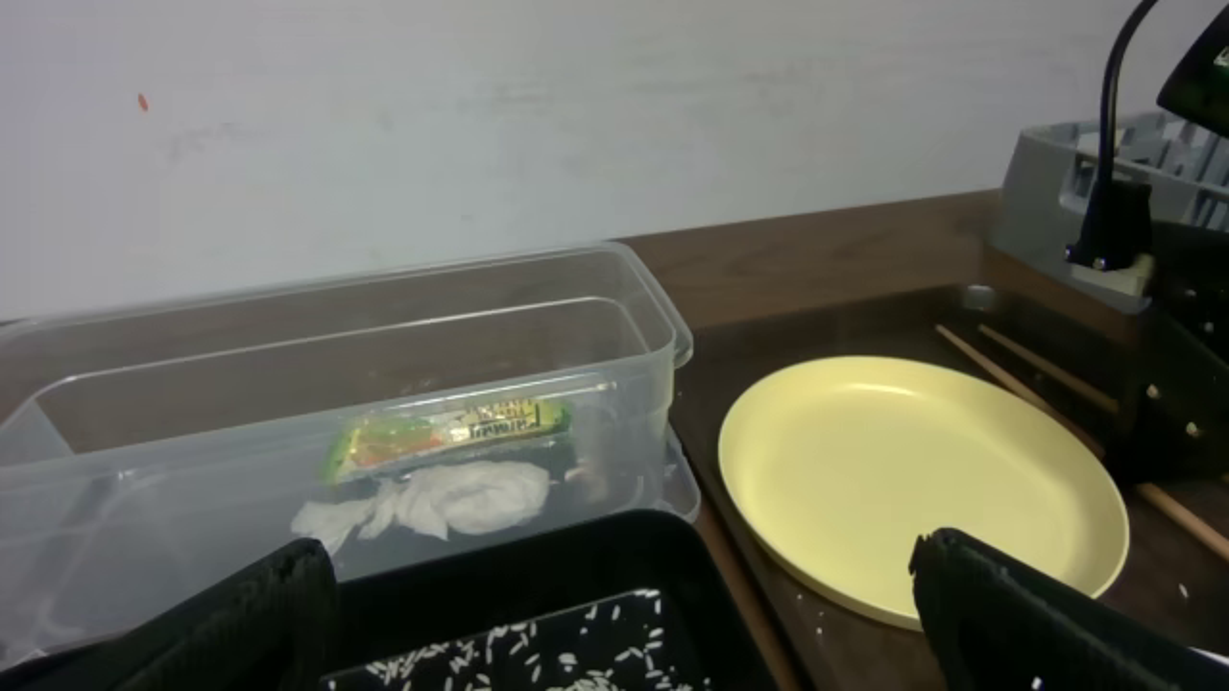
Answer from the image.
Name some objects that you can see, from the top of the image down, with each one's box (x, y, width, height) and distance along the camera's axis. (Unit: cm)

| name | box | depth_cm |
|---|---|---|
| clear plastic container | [0, 244, 699, 422] | 21.6 |
| brown serving tray | [670, 286, 559, 405] | 26.5 |
| yellow plate | [718, 357, 411, 273] | 33.3 |
| white crumpled tissue | [290, 461, 259, 94] | 28.7 |
| black tray | [0, 511, 776, 180] | 27.0 |

